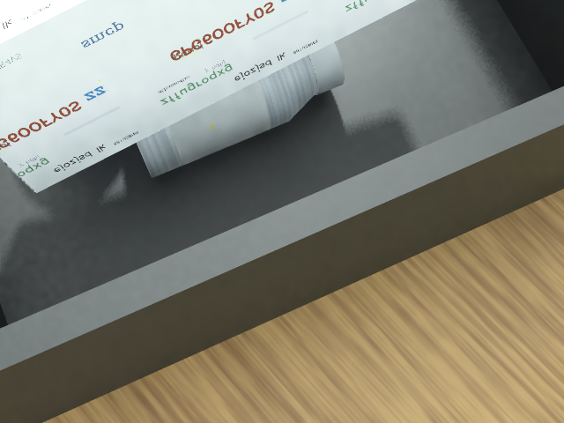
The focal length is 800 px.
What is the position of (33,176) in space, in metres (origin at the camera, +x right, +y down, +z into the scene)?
(-0.091, -0.013, 0.293)

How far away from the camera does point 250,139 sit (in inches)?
15.02

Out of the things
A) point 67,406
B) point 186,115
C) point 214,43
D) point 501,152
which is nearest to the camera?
point 501,152

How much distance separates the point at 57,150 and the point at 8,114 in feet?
0.09

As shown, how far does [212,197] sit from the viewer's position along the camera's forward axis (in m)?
0.37

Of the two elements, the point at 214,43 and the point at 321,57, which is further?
the point at 321,57

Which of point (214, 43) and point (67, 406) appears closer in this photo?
point (214, 43)

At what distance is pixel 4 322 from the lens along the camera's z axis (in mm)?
352

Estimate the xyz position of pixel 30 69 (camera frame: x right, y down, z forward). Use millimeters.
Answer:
(-79, -45, 254)

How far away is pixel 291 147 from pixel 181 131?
6.0 cm

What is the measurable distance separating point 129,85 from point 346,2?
8.2cm

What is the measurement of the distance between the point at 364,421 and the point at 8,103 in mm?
196

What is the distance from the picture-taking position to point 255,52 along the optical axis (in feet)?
0.94

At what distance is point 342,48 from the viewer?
0.40 metres

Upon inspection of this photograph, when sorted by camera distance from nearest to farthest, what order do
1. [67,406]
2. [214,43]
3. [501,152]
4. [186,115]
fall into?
[501,152] → [214,43] → [186,115] → [67,406]

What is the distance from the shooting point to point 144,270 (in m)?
0.24

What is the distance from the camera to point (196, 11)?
0.26 metres

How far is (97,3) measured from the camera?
0.801 feet

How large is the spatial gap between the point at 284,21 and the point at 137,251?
0.14 m

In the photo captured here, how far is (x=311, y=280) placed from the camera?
315 mm

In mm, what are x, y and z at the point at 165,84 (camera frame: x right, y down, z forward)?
(-41, -45, 282)

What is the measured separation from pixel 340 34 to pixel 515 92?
130mm
